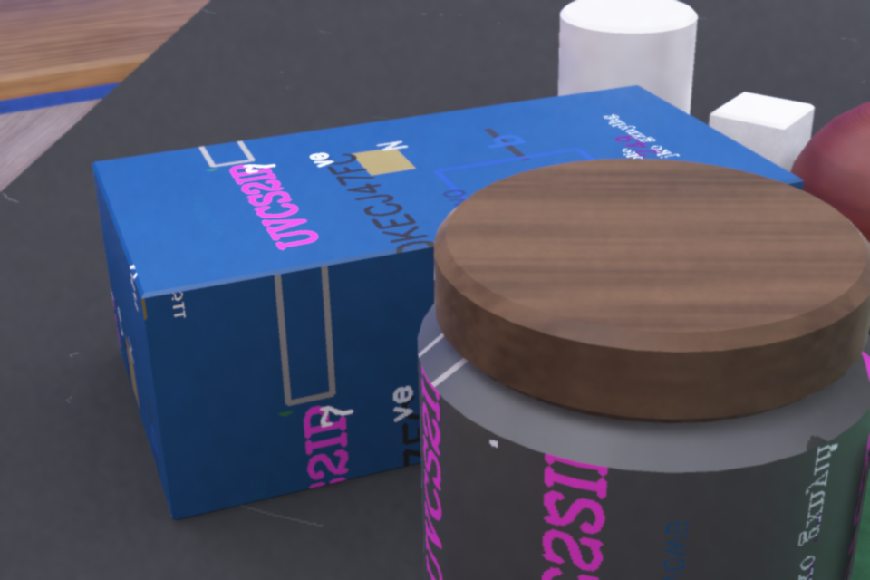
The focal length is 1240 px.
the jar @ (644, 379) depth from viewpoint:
0.17 m
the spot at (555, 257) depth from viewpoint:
0.19 m
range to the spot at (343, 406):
0.29 m
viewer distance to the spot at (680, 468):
0.18 m
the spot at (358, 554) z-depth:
0.28 m
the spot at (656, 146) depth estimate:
0.34 m
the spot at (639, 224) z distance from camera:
0.20 m
